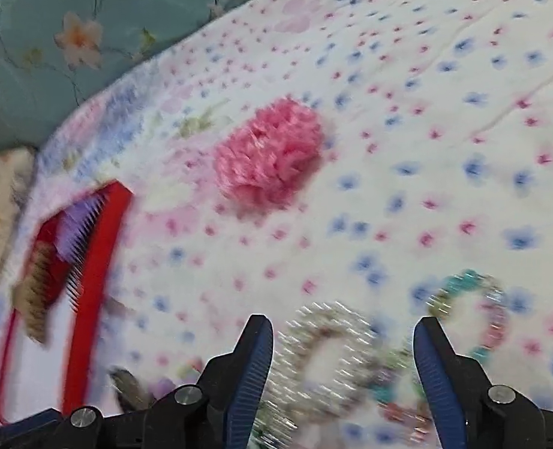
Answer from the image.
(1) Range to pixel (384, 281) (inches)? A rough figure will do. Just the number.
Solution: 7
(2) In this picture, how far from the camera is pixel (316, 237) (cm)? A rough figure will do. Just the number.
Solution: 22
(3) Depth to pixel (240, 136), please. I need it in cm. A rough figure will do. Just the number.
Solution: 29
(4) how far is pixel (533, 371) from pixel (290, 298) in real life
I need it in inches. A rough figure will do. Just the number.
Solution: 5
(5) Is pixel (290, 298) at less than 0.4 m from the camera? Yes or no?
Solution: yes
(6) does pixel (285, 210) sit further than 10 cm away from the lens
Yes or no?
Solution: yes
